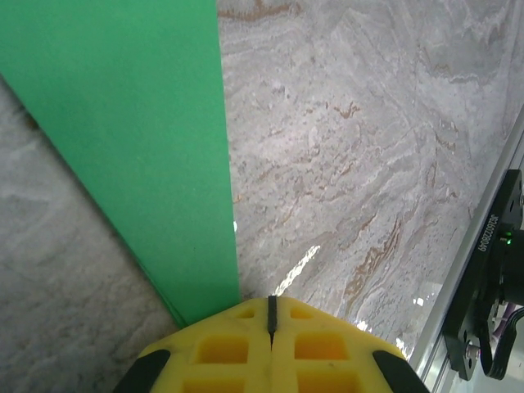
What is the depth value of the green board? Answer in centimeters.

6.3 centimetres.

